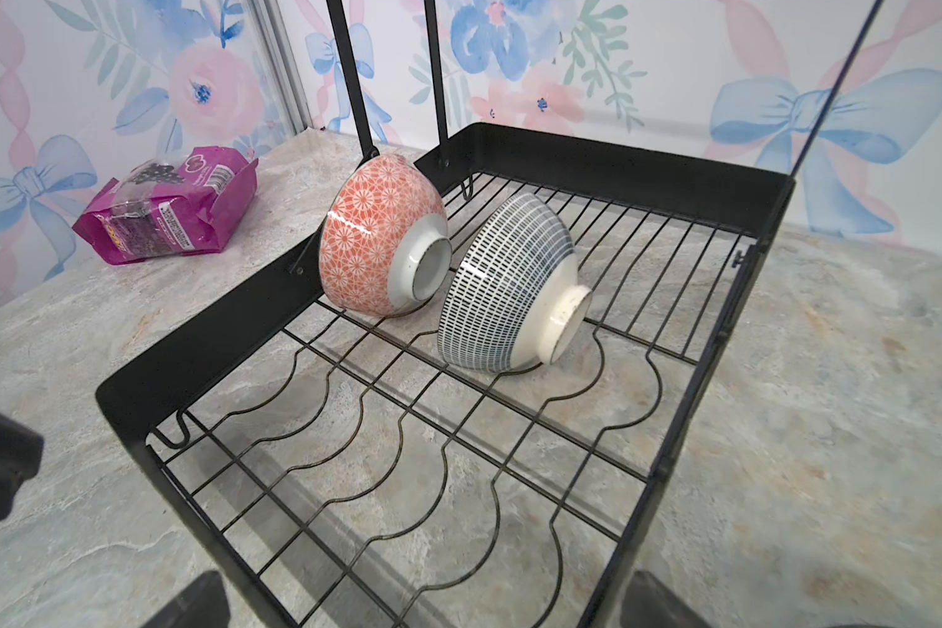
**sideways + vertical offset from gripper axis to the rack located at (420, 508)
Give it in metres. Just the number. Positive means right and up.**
(-0.007, -0.103)

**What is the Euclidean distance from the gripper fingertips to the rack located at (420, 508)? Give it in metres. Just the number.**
0.164

